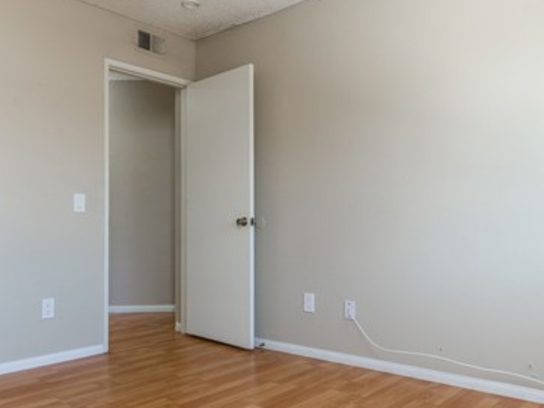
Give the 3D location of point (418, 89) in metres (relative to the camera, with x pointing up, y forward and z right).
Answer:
(0.67, 3.03, 0.86)

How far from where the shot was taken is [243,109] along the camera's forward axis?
3.69 meters

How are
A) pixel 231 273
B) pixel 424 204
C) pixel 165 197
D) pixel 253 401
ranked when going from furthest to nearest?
1. pixel 165 197
2. pixel 231 273
3. pixel 424 204
4. pixel 253 401

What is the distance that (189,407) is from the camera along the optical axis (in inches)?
95.2

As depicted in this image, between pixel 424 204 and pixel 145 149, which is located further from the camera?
pixel 145 149

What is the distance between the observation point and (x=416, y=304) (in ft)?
9.80

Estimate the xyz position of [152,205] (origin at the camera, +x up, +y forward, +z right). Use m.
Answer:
(-0.02, 5.27, -1.27)

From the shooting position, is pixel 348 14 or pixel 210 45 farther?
pixel 210 45

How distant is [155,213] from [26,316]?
7.47ft

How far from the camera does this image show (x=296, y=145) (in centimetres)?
362

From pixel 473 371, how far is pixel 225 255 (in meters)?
1.86

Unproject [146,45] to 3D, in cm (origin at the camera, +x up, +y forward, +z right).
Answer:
(122, 391, -97)

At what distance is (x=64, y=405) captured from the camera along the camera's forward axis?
7.96ft

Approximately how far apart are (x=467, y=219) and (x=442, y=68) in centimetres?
87

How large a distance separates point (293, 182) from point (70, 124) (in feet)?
5.23

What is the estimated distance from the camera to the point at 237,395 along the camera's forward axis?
8.59ft

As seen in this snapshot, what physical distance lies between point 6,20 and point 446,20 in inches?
104

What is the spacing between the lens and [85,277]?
11.3ft

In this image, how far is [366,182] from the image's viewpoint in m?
3.23

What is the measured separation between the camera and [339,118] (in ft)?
11.1

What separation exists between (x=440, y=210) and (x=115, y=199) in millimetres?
3559

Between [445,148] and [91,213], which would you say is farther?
[91,213]

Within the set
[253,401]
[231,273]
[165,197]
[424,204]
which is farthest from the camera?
[165,197]
